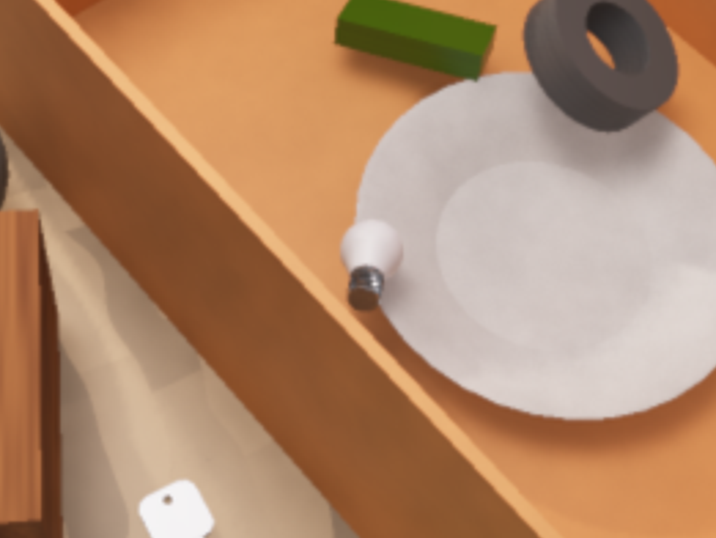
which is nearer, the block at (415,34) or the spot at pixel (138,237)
the spot at pixel (138,237)
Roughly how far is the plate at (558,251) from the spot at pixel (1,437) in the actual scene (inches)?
~9.1 in
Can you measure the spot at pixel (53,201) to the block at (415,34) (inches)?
~6.2 in
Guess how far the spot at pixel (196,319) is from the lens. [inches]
~17.3 in
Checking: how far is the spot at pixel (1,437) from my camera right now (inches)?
~14.1 in
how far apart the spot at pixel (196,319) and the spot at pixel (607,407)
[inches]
~5.8 in
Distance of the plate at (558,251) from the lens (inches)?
~19.4 in
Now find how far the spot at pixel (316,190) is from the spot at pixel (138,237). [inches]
~3.5 in
